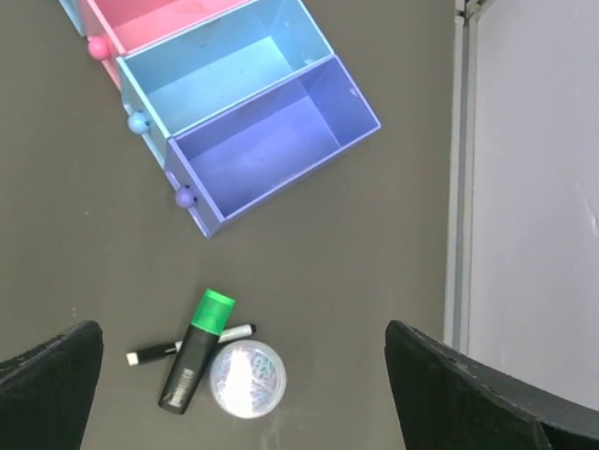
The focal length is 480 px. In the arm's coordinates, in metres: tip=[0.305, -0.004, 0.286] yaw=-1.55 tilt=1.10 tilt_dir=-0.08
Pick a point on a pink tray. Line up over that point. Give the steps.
Pink tray: pixel (131, 10)
Where the gripper would land: (184, 355)
Error right in the picture ≈ -0.061 m
Error up in the picture ≈ 0.308 m
Picture right, in the arm's axes = (cos(yaw), sin(yaw)) = (cos(-1.55), sin(-1.55)) = (0.021, -1.000)
Picture up, in the arm's axes = (-sin(yaw), cos(yaw)) = (1.000, 0.021)
Move = error right · picture right + error up · picture up = -0.061 · (0.021, -1.000) + 0.308 · (1.000, 0.021) = (0.307, 0.067) m
Goal = tip + move = (0.305, -0.004) + (0.307, 0.067) = (0.612, 0.063) m
Length of the move = √(0.307² + 0.067²) = 0.314 m
Lined up before the move (within 0.02 m)? 0.314 ≥ 0.02, so no
